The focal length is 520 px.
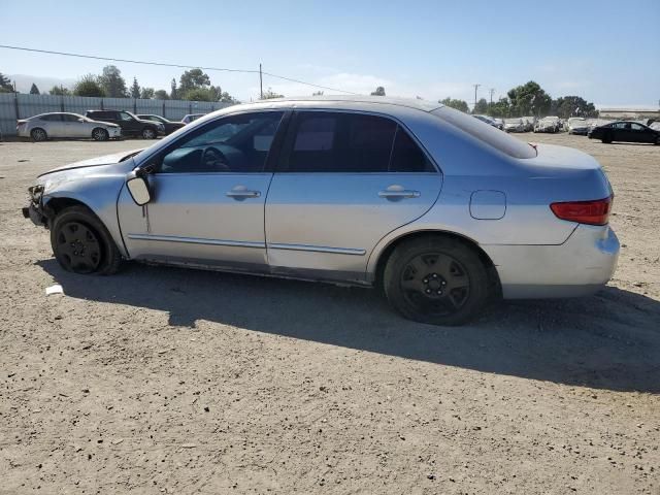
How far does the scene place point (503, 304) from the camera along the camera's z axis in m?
4.29

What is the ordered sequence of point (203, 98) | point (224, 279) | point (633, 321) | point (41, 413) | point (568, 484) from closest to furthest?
point (568, 484), point (41, 413), point (633, 321), point (224, 279), point (203, 98)

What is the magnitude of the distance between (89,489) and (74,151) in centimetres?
2048

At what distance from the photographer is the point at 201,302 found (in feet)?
14.2

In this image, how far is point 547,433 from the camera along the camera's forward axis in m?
2.62

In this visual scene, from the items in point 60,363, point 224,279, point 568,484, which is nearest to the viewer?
point 568,484

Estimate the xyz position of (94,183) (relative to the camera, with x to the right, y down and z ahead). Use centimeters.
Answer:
(-212, -58, 463)

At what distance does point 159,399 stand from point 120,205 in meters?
2.19

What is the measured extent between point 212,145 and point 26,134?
26671 millimetres

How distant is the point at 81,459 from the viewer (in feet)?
7.98

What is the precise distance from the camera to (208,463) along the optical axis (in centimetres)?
240

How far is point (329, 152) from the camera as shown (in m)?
3.95

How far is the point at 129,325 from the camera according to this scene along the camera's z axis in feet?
12.8

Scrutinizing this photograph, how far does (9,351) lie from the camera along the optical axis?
3.48 meters

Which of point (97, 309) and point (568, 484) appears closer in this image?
point (568, 484)

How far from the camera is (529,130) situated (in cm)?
5469

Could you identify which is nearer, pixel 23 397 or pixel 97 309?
pixel 23 397

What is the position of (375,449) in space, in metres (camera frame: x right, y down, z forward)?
(0.22, 0.97, 2.49)

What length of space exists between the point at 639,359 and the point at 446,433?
1.66m

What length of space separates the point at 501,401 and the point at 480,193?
4.54 feet

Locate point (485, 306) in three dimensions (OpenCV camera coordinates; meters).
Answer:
(1.15, 0.44, 3.82)

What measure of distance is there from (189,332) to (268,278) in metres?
1.22

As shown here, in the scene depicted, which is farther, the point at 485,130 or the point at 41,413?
the point at 485,130
